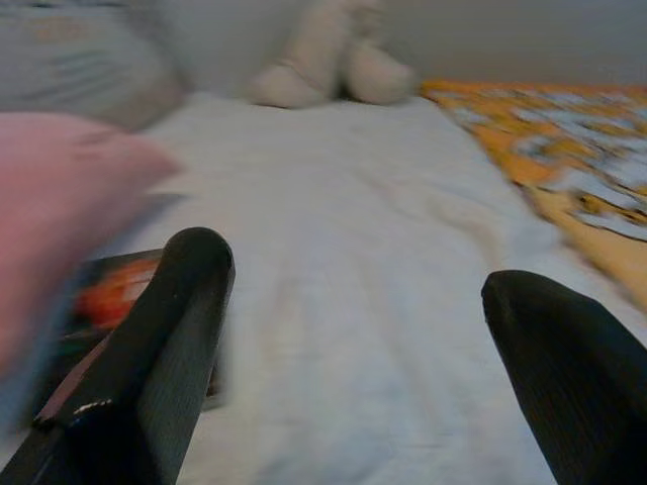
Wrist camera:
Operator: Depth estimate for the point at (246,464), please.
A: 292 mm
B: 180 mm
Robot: A
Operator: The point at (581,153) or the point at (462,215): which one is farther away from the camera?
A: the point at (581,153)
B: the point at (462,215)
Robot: A
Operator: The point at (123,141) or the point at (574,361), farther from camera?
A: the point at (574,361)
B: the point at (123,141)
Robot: B
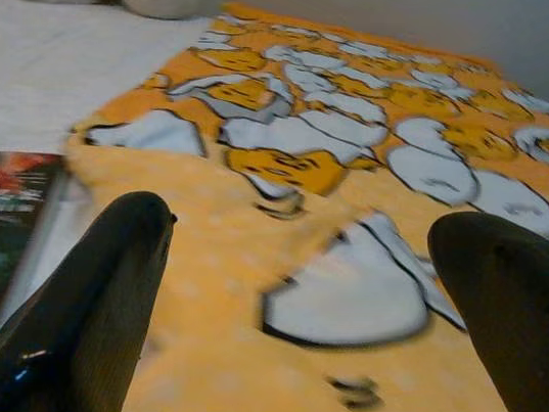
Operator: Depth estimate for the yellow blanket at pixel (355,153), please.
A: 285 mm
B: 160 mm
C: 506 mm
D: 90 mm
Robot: C
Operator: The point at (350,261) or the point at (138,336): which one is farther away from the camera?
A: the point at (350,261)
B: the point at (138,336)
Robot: A
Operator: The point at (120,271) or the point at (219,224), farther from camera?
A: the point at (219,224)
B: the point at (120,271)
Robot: A
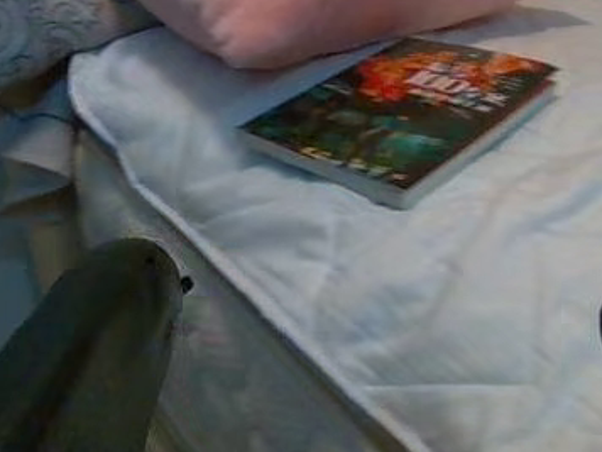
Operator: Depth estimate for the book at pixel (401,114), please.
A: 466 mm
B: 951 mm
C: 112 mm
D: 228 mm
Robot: A
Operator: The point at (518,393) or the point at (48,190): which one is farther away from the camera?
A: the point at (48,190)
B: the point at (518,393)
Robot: A
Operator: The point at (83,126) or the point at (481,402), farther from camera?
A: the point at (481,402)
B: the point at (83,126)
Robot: B
